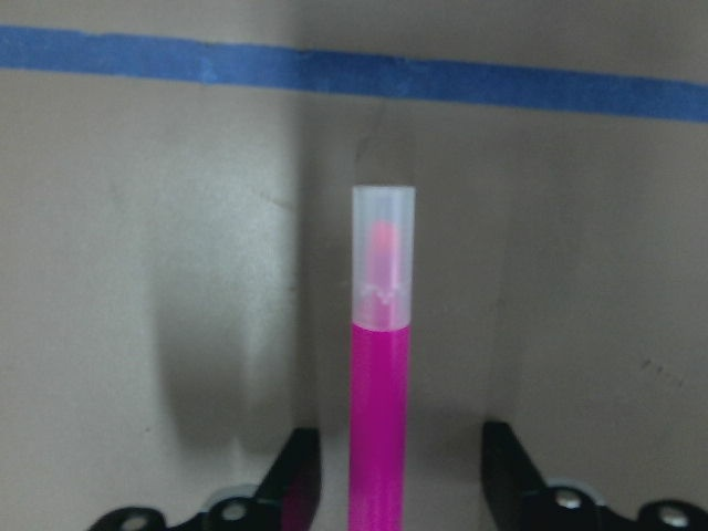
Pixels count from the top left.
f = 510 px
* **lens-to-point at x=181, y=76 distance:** 124 millimetres
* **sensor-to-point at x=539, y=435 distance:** 148 millimetres
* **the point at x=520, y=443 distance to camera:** 149 millimetres
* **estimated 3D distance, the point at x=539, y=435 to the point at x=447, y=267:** 58 millimetres
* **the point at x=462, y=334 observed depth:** 140 millimetres
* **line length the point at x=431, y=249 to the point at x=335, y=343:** 37 millimetres
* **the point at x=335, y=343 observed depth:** 140 millimetres
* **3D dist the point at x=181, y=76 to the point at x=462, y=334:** 98 millimetres
